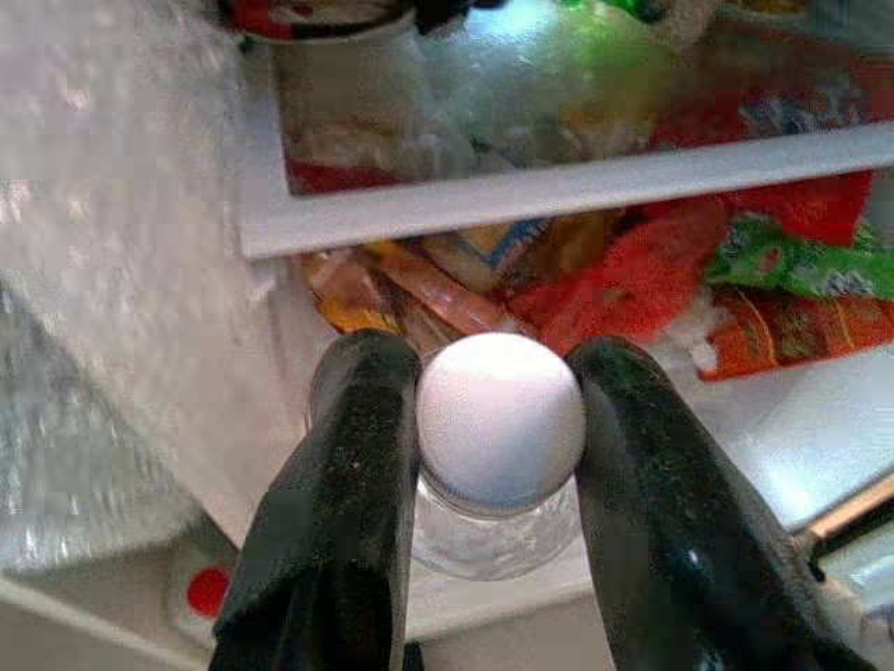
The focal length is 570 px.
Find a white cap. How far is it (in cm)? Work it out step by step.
Location: (500, 404)
Edges: (500, 333), (500, 513)
Apparent size = 513 - 333 = 180 px
Real size: about 2.8 cm
Distance = focal length * real size / apparent size = 570 * 2.8 / 180 = 8.9 cm
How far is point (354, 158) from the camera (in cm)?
49.9
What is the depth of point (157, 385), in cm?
18.6
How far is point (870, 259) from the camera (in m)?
0.443
